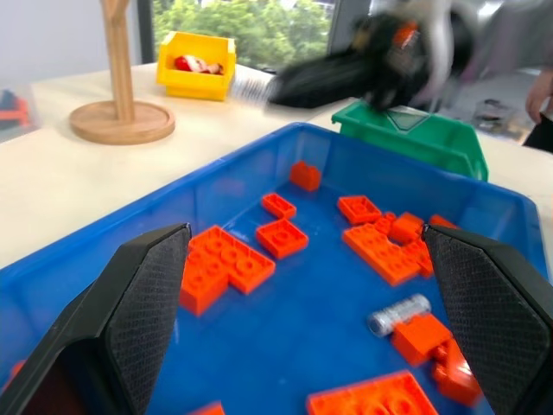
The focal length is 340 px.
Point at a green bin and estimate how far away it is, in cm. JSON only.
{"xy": [425, 131], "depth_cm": 43.0}
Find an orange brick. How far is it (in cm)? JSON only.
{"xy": [416, 337], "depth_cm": 20.7}
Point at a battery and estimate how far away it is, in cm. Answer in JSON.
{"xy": [381, 322], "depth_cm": 21.4}
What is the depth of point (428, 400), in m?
0.174
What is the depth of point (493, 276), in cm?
7.0
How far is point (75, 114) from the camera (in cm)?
42.1
